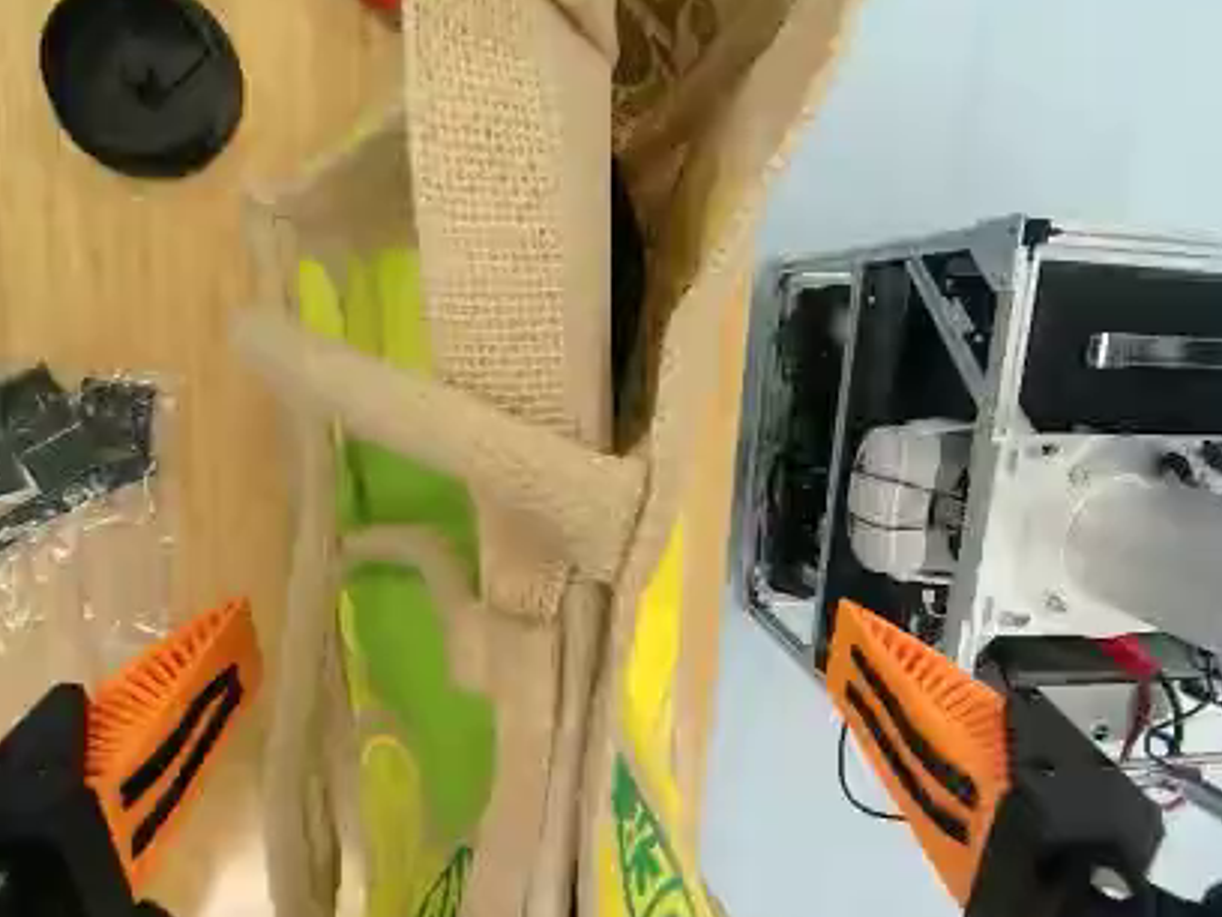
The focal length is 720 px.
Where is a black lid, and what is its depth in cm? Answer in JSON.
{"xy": [142, 76], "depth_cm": 34.3}
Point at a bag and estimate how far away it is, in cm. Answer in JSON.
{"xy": [513, 295], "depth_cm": 11.7}
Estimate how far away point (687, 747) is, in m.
0.45
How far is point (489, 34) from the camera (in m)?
0.11
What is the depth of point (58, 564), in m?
0.39
